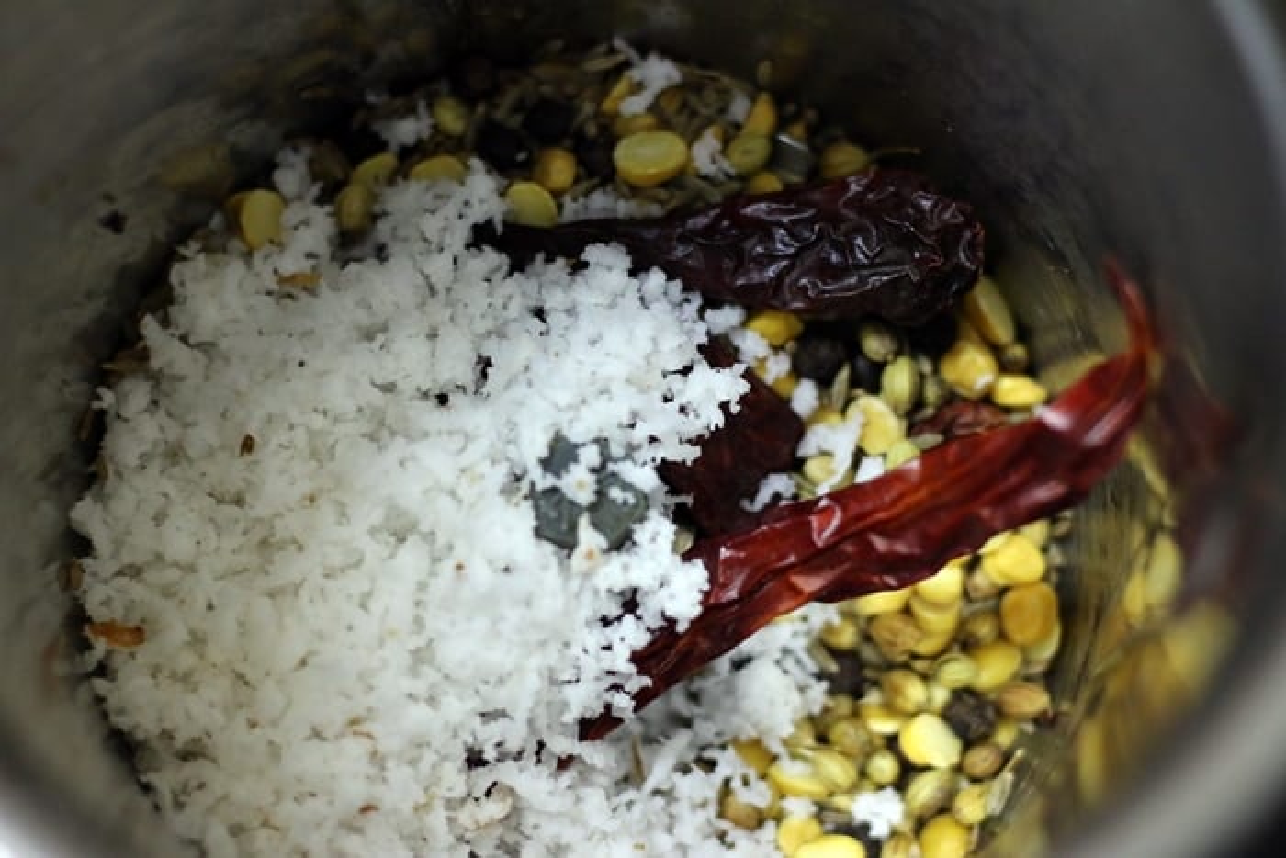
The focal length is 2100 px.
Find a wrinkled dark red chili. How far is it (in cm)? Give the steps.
Pixel: (906, 515)
Opposite edges: (581, 730), (1149, 383)
Size in pixels = √((1149 - 581)² + (730 - 383)²) = 666 px
Real size ≈ 5.2 cm
Distance = focal length × real size / size in pixels = 2100 × 5.2 / 666 = 16.4 cm
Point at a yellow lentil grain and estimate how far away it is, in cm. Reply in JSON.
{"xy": [649, 157], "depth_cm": 18.4}
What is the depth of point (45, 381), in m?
0.164
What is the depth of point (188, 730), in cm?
16.4
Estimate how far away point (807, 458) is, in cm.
18.2
